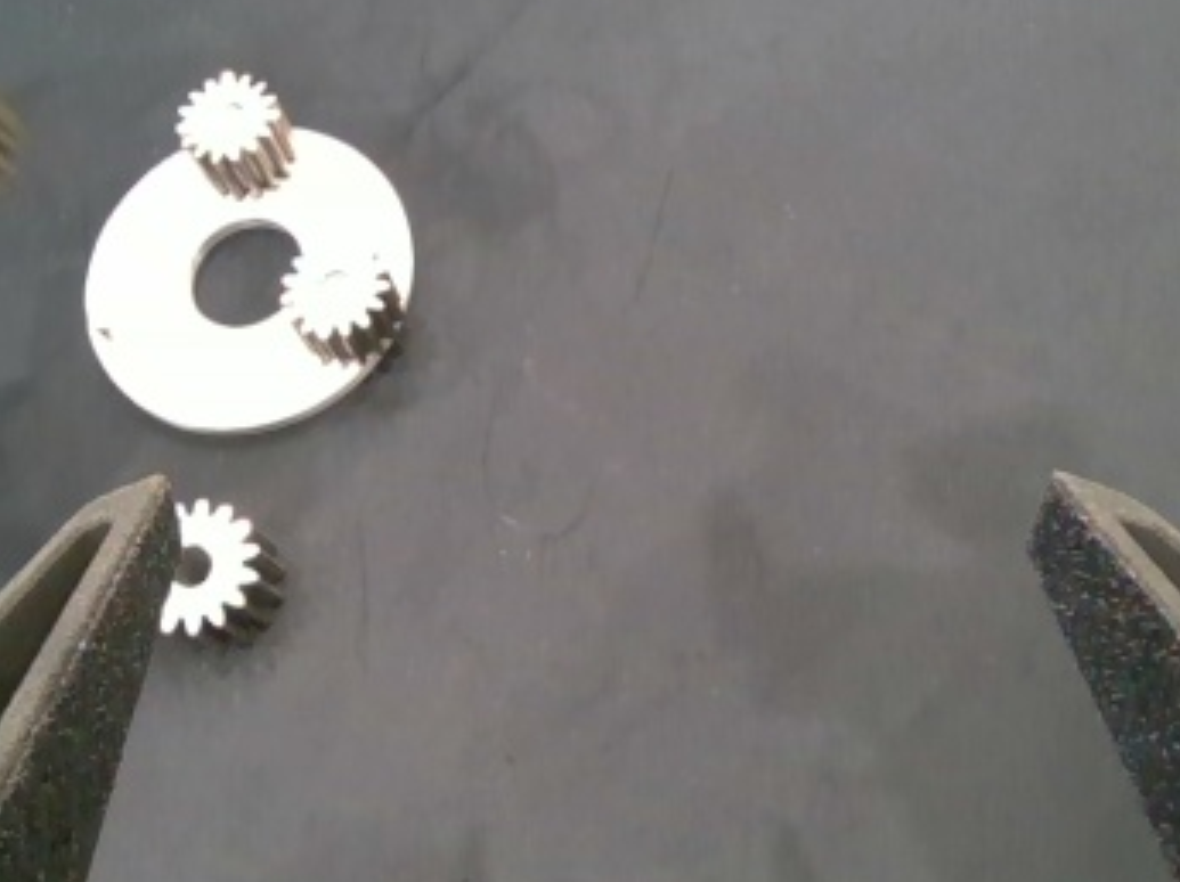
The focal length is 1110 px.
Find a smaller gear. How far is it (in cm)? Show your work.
Pixel: (227, 589)
Opposite edges: (215, 642), (237, 517)
Size in pixels = √((237 - 215)² + (642 - 517)²) = 127 px
Actual size ≈ 4.6 cm
Depth = focal length × actual size / size in pixels = 1110 × 4.6 / 127 = 40.2 cm
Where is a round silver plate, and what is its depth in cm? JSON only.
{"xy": [227, 377], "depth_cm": 44.4}
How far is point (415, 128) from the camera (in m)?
0.47
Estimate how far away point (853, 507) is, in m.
0.40
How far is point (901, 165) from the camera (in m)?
0.44
